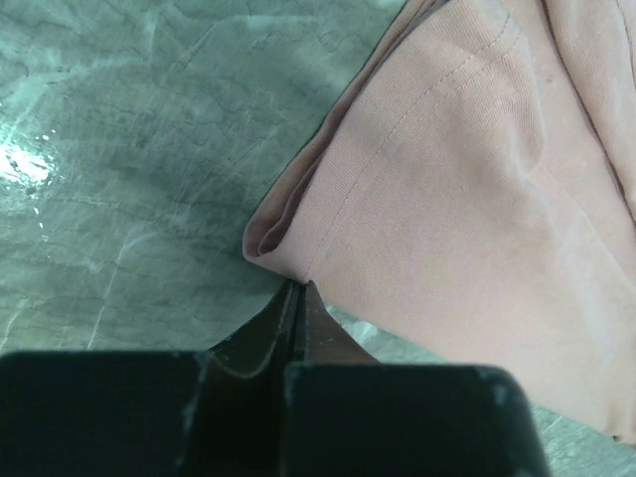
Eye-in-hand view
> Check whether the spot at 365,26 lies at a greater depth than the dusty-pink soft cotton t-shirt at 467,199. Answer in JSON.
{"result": false}
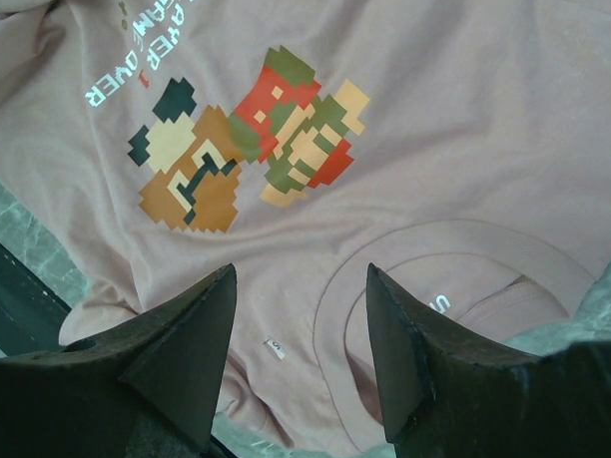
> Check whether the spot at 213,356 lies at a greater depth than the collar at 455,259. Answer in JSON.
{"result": false}
